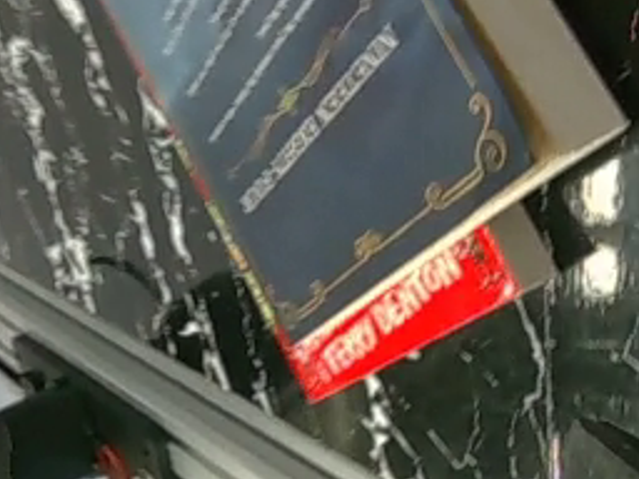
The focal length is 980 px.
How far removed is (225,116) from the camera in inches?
12.29

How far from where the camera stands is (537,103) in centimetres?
22.0

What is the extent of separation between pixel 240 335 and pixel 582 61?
0.767 ft

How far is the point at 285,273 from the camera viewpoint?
12.39 inches

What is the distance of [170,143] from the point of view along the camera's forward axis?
0.421m

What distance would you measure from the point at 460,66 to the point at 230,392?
10.53 inches

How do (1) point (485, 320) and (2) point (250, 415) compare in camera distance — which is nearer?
(1) point (485, 320)

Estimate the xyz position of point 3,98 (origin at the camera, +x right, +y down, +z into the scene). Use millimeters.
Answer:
(-179, -79, 556)

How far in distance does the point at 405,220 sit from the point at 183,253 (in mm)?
206

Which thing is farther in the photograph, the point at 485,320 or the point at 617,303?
the point at 485,320

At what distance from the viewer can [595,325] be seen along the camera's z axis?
0.871 ft

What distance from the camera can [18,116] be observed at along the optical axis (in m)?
0.548

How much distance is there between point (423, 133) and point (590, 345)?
79 mm

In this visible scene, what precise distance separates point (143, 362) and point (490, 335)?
0.908 ft

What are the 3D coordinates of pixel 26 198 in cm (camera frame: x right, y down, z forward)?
(-17.5, -2.4, 58.3)

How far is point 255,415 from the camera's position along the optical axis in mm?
443

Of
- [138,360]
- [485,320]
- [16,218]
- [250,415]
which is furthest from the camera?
[16,218]

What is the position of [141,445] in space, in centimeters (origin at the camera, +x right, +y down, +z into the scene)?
(-10.2, 11.8, 54.8)

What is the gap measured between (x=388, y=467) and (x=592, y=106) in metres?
0.188

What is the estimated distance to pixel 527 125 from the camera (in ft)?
0.718

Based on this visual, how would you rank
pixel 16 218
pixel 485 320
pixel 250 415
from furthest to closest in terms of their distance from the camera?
pixel 16 218 → pixel 250 415 → pixel 485 320

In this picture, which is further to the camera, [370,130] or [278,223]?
[278,223]

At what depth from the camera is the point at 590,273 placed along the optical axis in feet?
0.857
